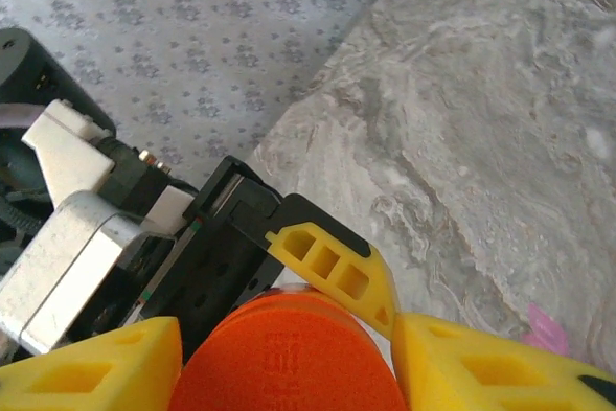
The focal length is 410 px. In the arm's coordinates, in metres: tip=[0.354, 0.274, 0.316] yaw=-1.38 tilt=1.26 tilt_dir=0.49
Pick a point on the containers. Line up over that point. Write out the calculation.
Containers: pixel (546, 325)
Spot straight below the gripper: (287, 333)
Offset right in the image ~ 0.003 m
Offset up in the image ~ 0.071 m
Image right, in the arm's axes = (cos(yaw), sin(yaw)) = (cos(-1.38), sin(-1.38)) = (0.190, -0.982)
Image up, in the arm's axes = (-sin(yaw), cos(yaw)) = (0.982, 0.190)
Move = offset right * image right + offset up * image up = 0.003 * (0.190, -0.982) + 0.071 * (0.982, 0.190) = (0.070, 0.011) m
Target = tip + move = (0.354, 0.274) + (0.070, 0.011) = (0.424, 0.285) m
Length of the move = sqrt(0.070**2 + 0.011**2) = 0.071 m
Lined up already (within 0.02 m)? 0.071 >= 0.02, so no
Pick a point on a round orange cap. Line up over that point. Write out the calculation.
Round orange cap: pixel (287, 378)
Spot straight below the gripper: (287, 333)
Offset right in the image ~ 0.002 m
Offset up in the image ~ -0.010 m
Image right, in the arm's axes = (cos(yaw), sin(yaw)) = (cos(-1.38), sin(-1.38)) = (0.190, -0.982)
Image up, in the arm's axes = (-sin(yaw), cos(yaw)) = (0.982, 0.190)
Move = offset right * image right + offset up * image up = 0.002 * (0.190, -0.982) + (-0.010) * (0.982, 0.190) = (-0.009, -0.004) m
Target = tip + move = (0.354, 0.274) + (-0.009, -0.004) = (0.345, 0.270) m
Length of the move = sqrt((-0.009)**2 + (-0.004)**2) = 0.010 m
Lined up already (within 0.02 m)? 0.010 < 0.02, so yes
